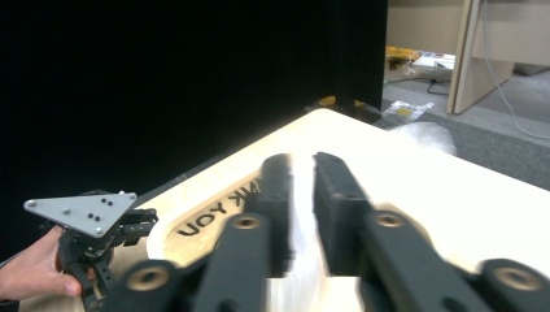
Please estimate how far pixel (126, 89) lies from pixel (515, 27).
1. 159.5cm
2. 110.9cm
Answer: 1.
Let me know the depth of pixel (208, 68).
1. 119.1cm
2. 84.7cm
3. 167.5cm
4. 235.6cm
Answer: 1.
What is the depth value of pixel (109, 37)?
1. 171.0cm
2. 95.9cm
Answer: 2.
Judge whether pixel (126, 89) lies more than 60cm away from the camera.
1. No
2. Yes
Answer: 2.
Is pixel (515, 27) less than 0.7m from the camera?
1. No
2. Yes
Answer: 1.
